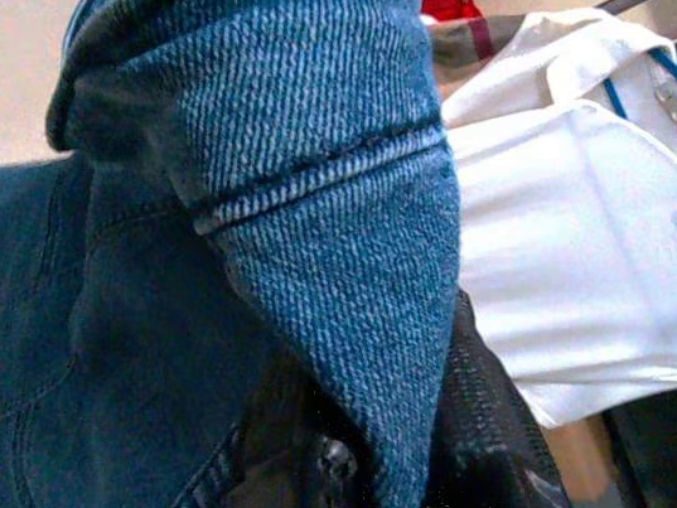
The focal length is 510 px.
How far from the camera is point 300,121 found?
60mm

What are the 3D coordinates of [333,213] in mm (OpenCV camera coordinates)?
(-1, -5, 59)

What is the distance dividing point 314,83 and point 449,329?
36 millimetres

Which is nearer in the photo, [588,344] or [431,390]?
[431,390]

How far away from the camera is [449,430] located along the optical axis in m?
0.061

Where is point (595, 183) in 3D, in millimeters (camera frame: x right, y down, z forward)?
(259, -72, 512)

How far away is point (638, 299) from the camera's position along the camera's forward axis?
1.813 ft

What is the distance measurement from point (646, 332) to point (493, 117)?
0.953 ft

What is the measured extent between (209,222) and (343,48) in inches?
1.08

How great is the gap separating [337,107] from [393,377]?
3.3 centimetres

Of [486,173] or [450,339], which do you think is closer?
[450,339]

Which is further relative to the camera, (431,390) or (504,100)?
(504,100)

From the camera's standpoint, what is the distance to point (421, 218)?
65 millimetres

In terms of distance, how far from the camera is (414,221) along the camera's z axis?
64 millimetres

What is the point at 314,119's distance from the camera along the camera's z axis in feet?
0.199

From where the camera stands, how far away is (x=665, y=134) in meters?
0.529

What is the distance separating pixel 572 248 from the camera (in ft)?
1.810

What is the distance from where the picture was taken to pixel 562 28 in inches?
19.91

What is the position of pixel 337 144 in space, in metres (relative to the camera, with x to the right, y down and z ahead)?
(0.000, -0.013, 0.061)

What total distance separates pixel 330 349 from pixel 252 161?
0.078 feet

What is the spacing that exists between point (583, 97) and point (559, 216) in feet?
0.414
